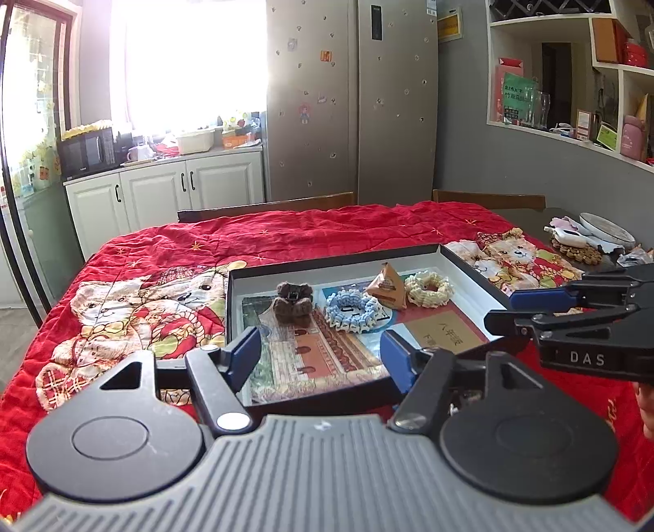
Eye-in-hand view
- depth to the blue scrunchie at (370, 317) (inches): 13
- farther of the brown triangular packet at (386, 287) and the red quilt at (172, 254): red quilt
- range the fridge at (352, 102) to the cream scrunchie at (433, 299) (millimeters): 1258
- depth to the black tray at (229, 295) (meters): 0.34
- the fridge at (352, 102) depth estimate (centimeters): 133
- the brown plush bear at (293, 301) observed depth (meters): 0.33
